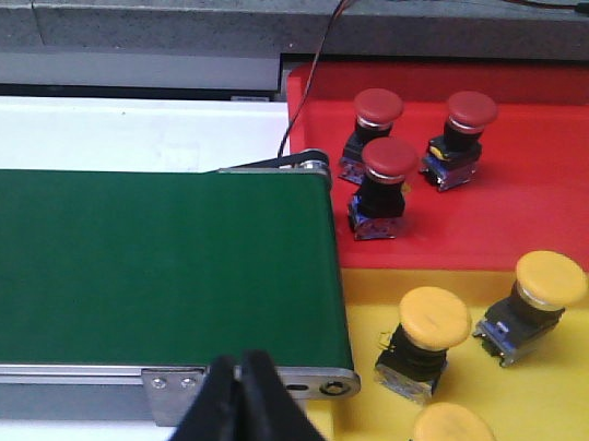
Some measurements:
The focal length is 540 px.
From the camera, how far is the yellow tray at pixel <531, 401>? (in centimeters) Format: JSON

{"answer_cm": 33.9}

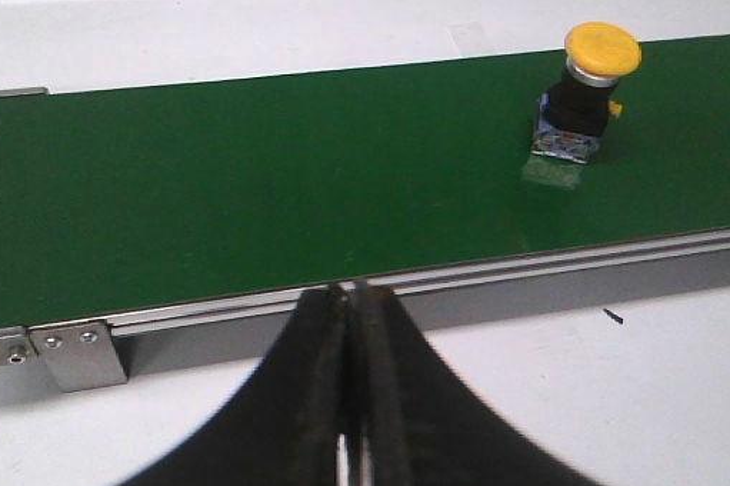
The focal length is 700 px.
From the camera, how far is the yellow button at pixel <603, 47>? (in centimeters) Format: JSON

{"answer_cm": 35.2}

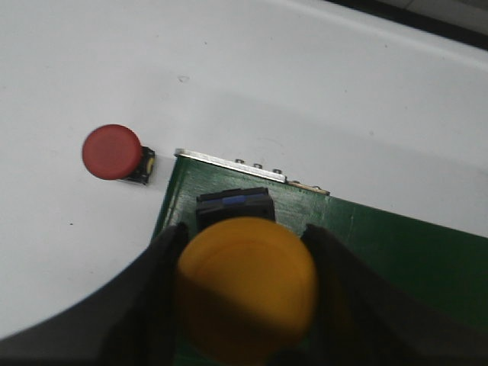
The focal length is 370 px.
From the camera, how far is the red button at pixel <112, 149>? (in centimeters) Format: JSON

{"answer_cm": 25.0}

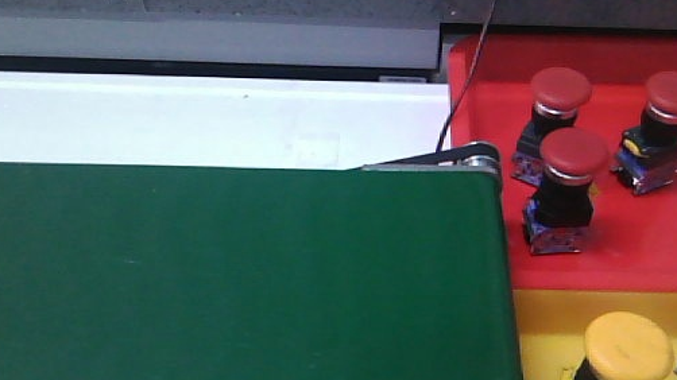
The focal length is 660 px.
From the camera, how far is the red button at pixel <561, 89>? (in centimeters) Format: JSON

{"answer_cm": 41.1}

